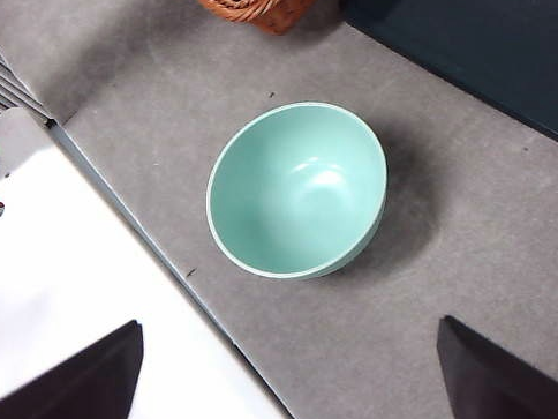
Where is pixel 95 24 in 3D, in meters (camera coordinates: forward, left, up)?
(0.546, 0.191, 0.192)

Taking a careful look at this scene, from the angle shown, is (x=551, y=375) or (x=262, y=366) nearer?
(x=551, y=375)

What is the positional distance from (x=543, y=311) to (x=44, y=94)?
490 mm

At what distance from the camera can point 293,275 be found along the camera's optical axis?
0.300 meters

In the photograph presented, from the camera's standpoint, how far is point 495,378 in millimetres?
92

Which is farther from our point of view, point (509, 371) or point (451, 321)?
point (451, 321)

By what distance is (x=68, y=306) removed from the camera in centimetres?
42.3

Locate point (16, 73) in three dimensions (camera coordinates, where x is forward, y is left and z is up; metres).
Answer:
(0.566, 0.280, 0.146)

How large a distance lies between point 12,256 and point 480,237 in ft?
1.275

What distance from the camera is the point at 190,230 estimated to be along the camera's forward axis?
0.409 metres

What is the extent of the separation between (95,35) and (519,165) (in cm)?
42.9

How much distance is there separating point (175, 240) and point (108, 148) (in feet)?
0.411

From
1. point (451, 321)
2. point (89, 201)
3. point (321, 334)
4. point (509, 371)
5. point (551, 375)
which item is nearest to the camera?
point (509, 371)

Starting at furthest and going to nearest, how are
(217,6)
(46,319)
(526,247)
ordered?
(46,319), (217,6), (526,247)

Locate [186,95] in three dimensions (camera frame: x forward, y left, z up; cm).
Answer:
(46.4, 8.2, 10.1)

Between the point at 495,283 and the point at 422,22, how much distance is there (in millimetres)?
205

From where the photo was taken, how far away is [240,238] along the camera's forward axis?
0.344 metres

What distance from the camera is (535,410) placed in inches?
3.16

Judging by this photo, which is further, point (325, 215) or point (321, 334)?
point (325, 215)

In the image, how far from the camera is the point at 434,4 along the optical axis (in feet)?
1.298

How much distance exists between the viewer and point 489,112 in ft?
1.154

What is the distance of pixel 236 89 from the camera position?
0.444 metres

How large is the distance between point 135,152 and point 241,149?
0.144 m
